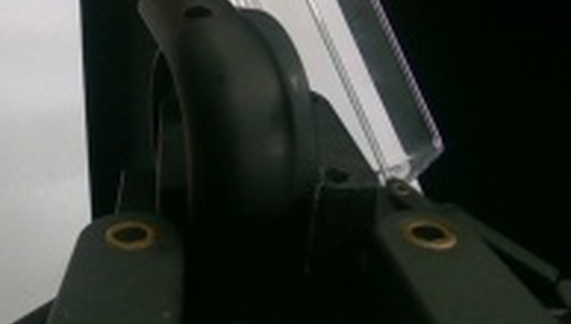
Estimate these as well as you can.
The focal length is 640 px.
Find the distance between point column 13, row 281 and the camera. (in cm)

about 21 cm

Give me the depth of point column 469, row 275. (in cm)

about 7 cm

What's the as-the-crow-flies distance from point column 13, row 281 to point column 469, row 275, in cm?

about 18 cm

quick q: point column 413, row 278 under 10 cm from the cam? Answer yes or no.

yes

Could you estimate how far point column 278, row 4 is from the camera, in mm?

about 455 mm

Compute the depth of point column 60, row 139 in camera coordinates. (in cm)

about 25 cm

